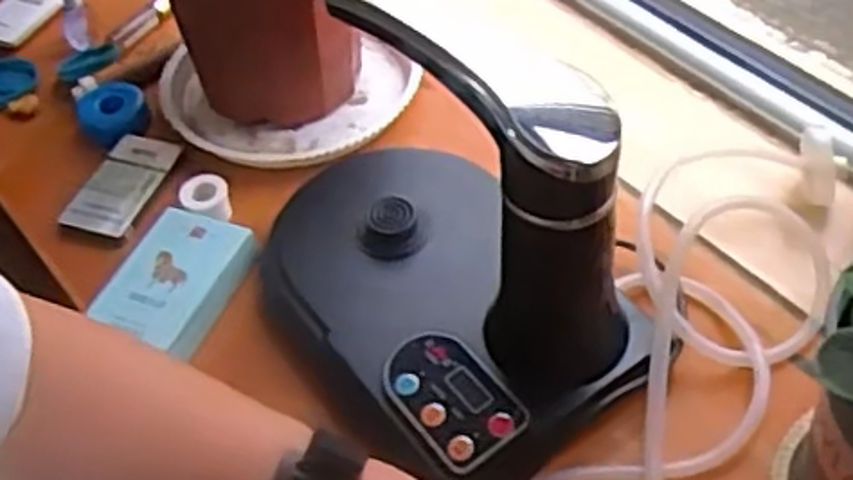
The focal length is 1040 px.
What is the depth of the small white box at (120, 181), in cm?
80.1
